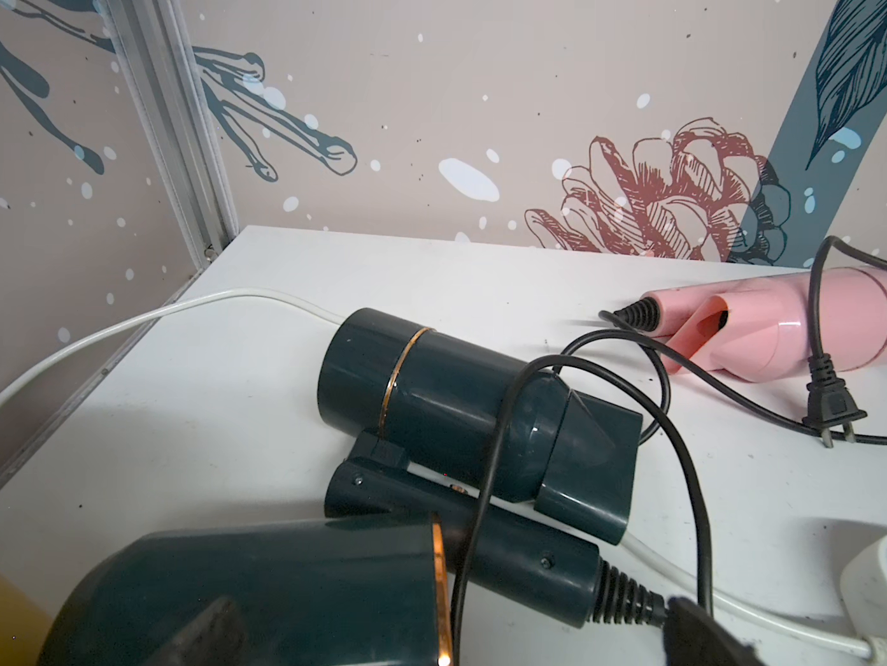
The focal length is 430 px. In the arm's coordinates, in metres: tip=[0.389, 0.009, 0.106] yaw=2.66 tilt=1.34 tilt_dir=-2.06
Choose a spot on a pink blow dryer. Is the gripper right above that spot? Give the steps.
Pink blow dryer: pixel (734, 325)
Where the gripper would land: (445, 662)
Offset right in the image ≈ 0.176 m
Offset up in the image ≈ 0.178 m
Image right, in the arm's axes = (cos(yaw), sin(yaw)) = (cos(2.66), sin(2.66)) = (-0.886, 0.463)
Image up, in the arm's axes = (-sin(yaw), cos(yaw)) = (-0.463, -0.886)
Move = offset right × image right + offset up × image up = 0.176 × (-0.886, 0.463) + 0.178 × (-0.463, -0.886) = (-0.238, -0.076) m
Goal = tip + move = (0.389, 0.009) + (-0.238, -0.076) = (0.151, -0.067) m
Length of the move = √((-0.238)² + (-0.076)²) = 0.250 m
Lined up (within 0.02 m)? 0.250 ≥ 0.02, so no
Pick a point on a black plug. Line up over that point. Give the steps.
Black plug: pixel (831, 405)
Where the gripper would land: (445, 662)
Offset right in the image ≈ 0.233 m
Offset up in the image ≈ 0.144 m
Image right, in the arm's axes = (cos(yaw), sin(yaw)) = (cos(2.66), sin(2.66)) = (-0.886, 0.463)
Image up, in the arm's axes = (-sin(yaw), cos(yaw)) = (-0.463, -0.886)
Move = offset right × image right + offset up × image up = 0.233 × (-0.886, 0.463) + 0.144 × (-0.463, -0.886) = (-0.273, -0.020) m
Goal = tip + move = (0.389, 0.009) + (-0.273, -0.020) = (0.116, -0.011) m
Length of the move = √((-0.273)² + (-0.020)²) = 0.274 m
Already lined up (within 0.02 m)? 0.274 ≥ 0.02, so no
